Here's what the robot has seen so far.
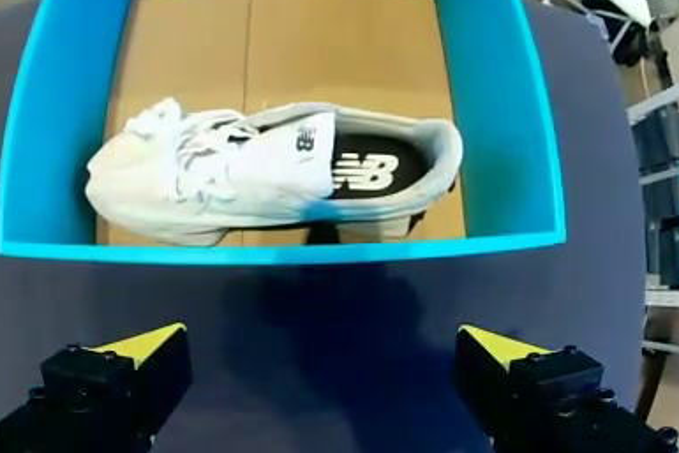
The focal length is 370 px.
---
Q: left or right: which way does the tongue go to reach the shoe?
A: left
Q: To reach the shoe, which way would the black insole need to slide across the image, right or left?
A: left
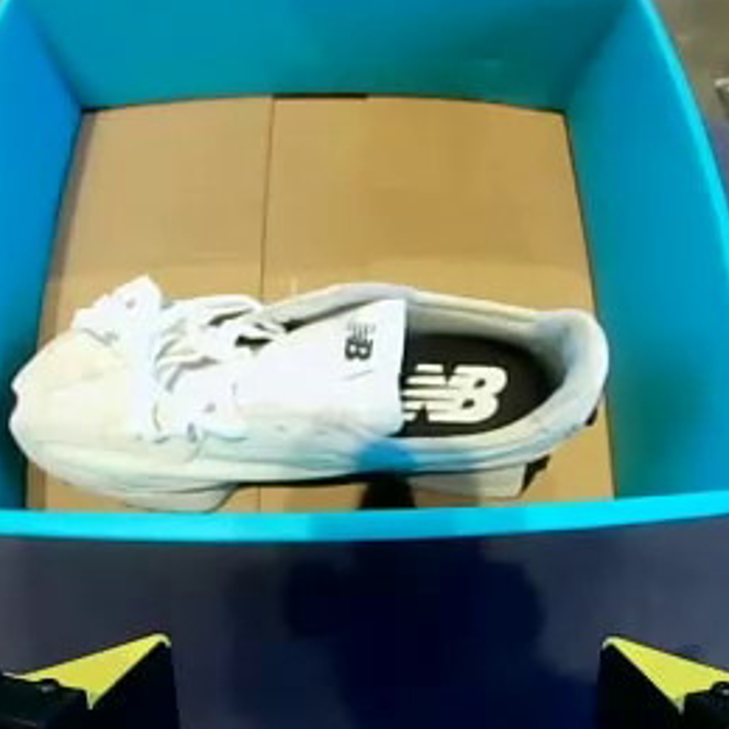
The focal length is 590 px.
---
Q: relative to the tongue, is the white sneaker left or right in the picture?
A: left
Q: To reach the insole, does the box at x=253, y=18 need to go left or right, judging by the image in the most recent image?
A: right
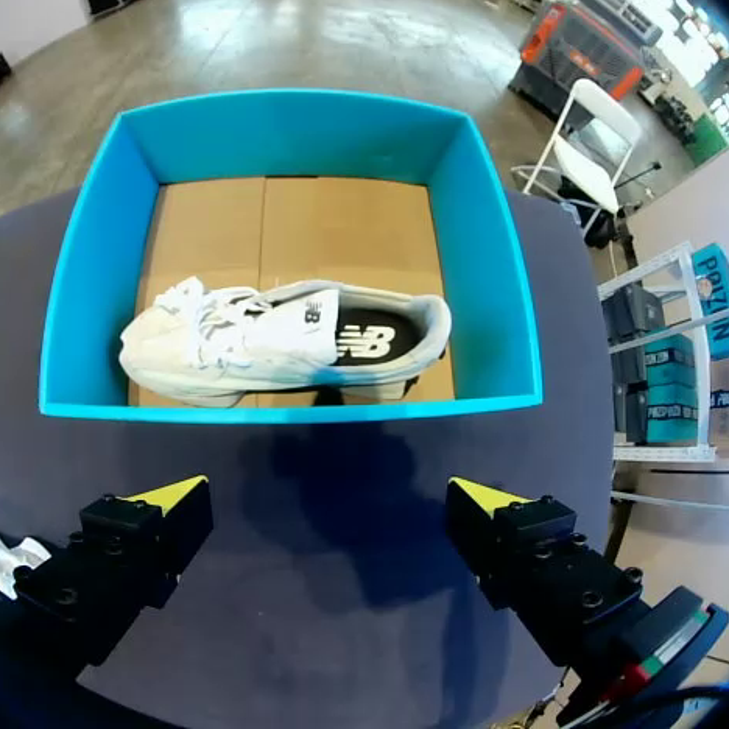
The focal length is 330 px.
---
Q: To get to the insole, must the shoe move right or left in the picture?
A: right
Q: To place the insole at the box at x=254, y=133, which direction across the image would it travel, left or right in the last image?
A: left
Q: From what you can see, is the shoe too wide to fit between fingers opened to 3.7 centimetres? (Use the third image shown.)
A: yes
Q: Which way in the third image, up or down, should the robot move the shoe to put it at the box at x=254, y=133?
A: up
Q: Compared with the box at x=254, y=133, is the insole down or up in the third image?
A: down
